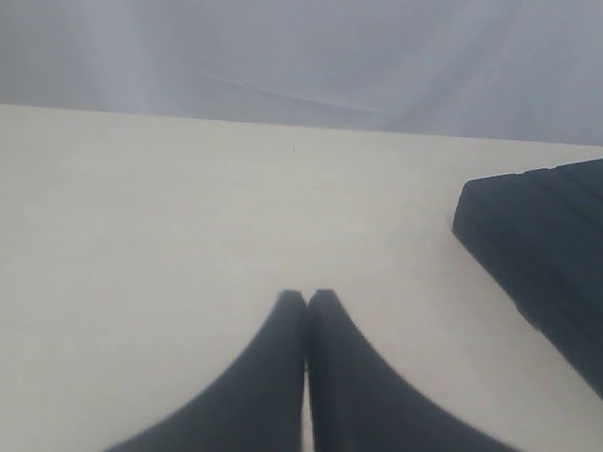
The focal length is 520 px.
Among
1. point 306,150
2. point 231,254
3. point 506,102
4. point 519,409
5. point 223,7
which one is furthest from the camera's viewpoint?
point 506,102

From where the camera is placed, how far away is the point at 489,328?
0.406 m

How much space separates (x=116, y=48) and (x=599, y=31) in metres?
0.867

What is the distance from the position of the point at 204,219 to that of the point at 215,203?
0.090 feet

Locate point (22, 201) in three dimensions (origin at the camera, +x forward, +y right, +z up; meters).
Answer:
(0.466, -0.244, 0.022)

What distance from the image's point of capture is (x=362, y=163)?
59.3 centimetres

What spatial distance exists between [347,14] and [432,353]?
69.0cm

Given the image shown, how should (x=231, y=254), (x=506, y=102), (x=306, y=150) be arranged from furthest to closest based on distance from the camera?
1. (x=506, y=102)
2. (x=306, y=150)
3. (x=231, y=254)

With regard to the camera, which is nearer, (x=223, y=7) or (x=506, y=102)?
(x=223, y=7)

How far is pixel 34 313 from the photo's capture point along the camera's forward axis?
36.8cm

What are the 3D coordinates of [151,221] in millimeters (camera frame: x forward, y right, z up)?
(464, -132, 4)

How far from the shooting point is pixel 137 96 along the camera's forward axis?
33.30 inches

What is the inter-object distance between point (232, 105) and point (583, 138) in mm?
735

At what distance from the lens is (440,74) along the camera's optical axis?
0.978 metres

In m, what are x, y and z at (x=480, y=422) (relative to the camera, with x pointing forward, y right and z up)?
(0.335, 0.112, -0.122)

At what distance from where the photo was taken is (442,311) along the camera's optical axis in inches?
16.36

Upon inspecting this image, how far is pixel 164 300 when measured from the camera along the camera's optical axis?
39.1 cm

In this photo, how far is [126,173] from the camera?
52.0 cm

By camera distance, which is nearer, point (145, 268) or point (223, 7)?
point (145, 268)

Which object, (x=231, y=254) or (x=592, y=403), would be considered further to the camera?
(x=231, y=254)

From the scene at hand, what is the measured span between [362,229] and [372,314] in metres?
0.109

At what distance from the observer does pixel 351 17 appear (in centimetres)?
89.6

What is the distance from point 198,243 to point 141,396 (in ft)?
0.503
